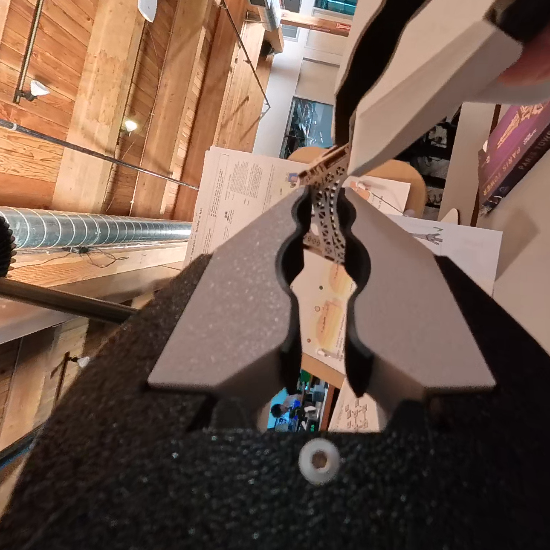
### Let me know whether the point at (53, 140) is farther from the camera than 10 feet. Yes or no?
No.

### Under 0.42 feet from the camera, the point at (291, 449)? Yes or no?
Yes.

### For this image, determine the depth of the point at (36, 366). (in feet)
12.0 feet.

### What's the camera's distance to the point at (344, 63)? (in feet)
0.3 feet.

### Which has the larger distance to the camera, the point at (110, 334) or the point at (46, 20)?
The point at (110, 334).

